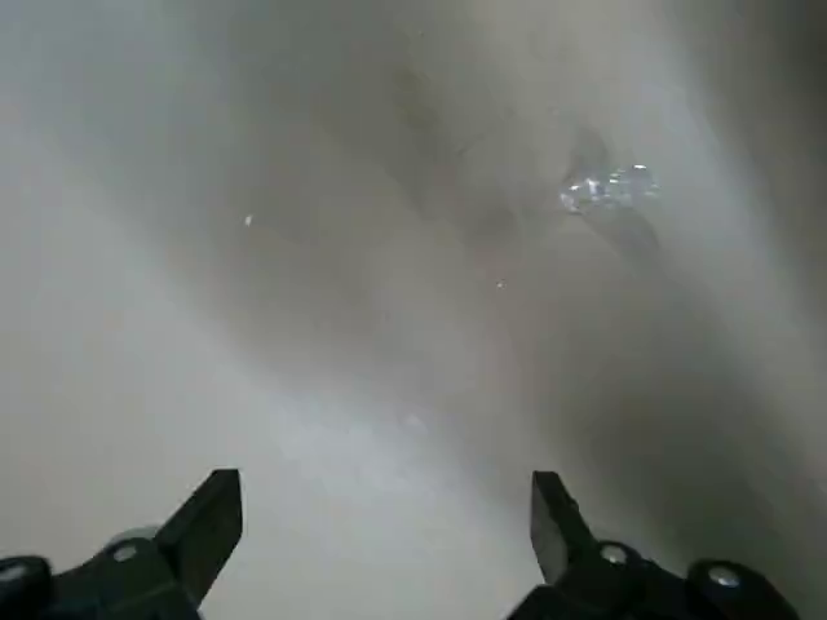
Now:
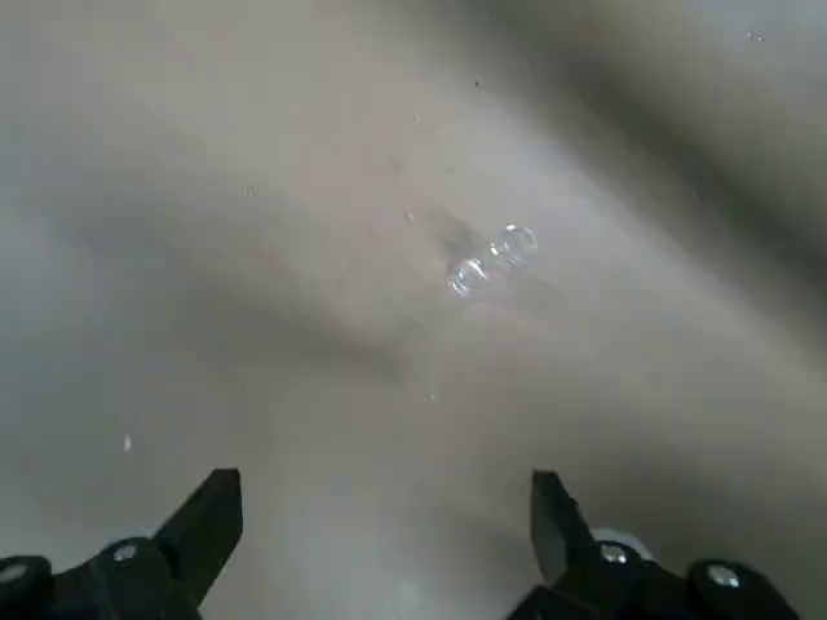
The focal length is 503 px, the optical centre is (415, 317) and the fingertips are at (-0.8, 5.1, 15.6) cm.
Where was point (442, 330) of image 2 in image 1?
[535, 232]
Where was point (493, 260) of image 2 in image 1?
[609, 188]
